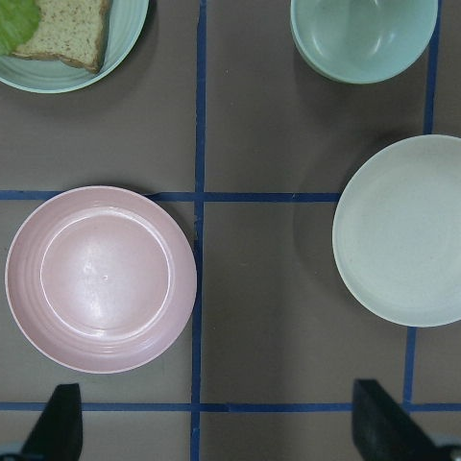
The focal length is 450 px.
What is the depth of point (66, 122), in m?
0.477
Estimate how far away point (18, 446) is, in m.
0.518
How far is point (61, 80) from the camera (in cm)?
45.9
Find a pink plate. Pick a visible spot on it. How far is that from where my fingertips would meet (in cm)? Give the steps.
Where the fingertips would meet: at (213, 392), depth ~ 16.0 cm
Pink plate: at (101, 268), depth ~ 49.4 cm
Forward = object depth - fingertip depth = 49.4 - 16.0 = 33.4 cm
Right of the fingertips ~ -9.9 cm
Down from the fingertips ~ -1.7 cm
Distance = sqrt(forward**2 + right**2 + down**2) = sqrt(33.4**2 + (-9.9)**2 + (-1.7)**2) = 34.9 cm
